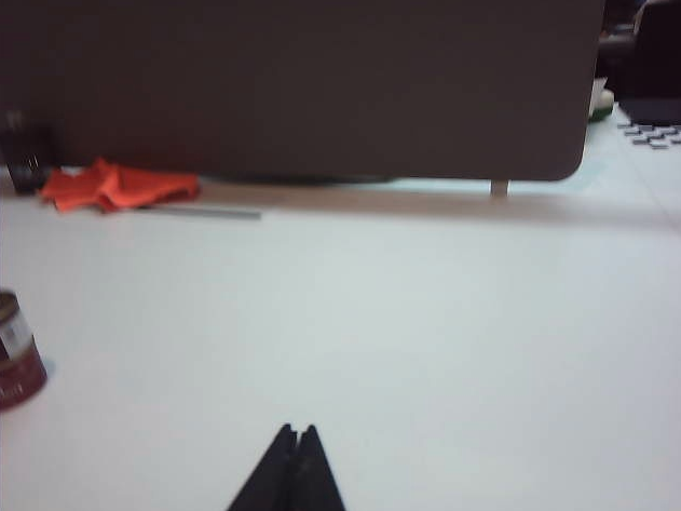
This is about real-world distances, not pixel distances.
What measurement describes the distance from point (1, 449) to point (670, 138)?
43.35 inches

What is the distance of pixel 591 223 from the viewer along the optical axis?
1.979 feet

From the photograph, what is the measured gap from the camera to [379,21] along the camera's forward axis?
25.11 inches

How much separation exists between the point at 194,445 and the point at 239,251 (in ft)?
0.999

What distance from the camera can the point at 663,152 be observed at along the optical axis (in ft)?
2.782

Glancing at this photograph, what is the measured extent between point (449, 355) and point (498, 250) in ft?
0.680

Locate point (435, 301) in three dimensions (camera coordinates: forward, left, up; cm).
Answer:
(46.5, -9.0, -4.4)

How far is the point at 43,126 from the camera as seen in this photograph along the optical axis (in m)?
0.886

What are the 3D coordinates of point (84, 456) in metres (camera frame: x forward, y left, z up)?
(0.326, 0.168, -0.132)

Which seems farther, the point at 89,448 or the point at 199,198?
the point at 199,198

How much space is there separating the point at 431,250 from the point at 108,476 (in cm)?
38.7

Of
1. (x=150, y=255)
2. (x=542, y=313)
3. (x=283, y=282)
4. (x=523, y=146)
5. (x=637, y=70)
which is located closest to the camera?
(x=542, y=313)

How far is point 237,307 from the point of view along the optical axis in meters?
0.482

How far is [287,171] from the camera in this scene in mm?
788

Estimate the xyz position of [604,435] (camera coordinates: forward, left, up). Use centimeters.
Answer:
(30.9, -16.7, -11.4)

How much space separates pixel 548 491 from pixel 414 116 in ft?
1.713

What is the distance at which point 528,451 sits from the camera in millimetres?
303

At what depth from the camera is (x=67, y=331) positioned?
46.4cm

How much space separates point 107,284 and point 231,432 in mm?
291

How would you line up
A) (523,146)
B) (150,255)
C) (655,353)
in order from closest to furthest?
(655,353) → (150,255) → (523,146)

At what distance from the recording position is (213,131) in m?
0.791

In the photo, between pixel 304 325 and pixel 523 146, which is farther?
pixel 523 146

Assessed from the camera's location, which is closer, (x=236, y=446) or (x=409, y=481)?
(x=409, y=481)
